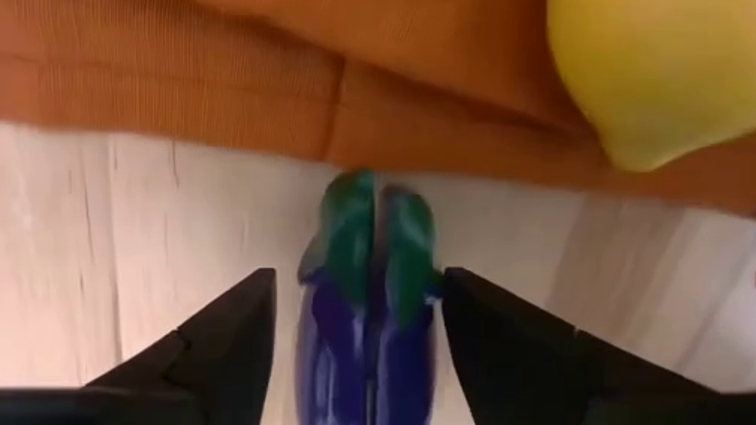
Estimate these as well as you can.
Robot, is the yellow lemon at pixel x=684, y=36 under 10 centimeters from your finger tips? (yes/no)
Yes.
